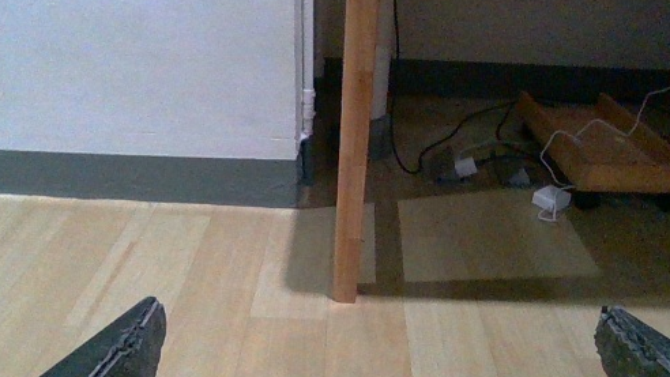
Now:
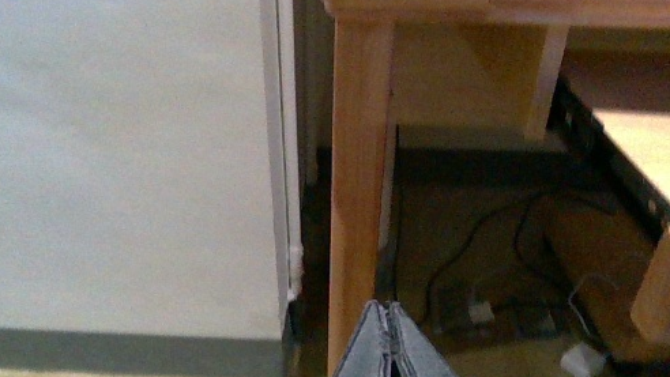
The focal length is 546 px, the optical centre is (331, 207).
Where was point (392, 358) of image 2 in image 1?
on the gripper
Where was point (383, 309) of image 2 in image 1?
on the gripper
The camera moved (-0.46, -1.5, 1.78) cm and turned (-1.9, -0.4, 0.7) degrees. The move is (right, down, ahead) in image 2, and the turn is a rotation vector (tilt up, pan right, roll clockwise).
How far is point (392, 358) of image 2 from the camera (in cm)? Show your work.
Same point in image 1: it moves with the camera, so can't triangulate
Depth by eye ~ 8.2 cm
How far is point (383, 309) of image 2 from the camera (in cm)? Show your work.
Same point in image 1: it moves with the camera, so can't triangulate
Depth by eye ~ 9.6 cm
